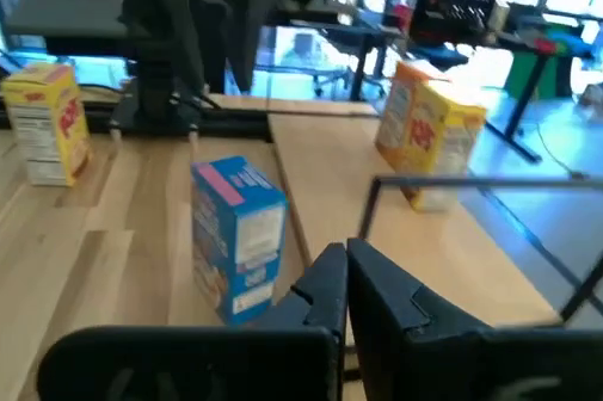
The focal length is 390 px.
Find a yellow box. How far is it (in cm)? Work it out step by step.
Pixel: (40, 90)
Edge pixels: (33, 63), (67, 185)
Size in the image = √((67 - 33)² + (185 - 63)²) = 127 px
Real size ≈ 13.6 cm
Depth = focal length · real size / size in the image = 390 · 13.6 / 127 = 41.8 cm
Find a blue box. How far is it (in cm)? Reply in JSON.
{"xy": [239, 203], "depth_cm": 26.2}
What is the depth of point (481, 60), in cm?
399.6
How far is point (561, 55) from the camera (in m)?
2.505
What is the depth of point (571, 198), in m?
2.397
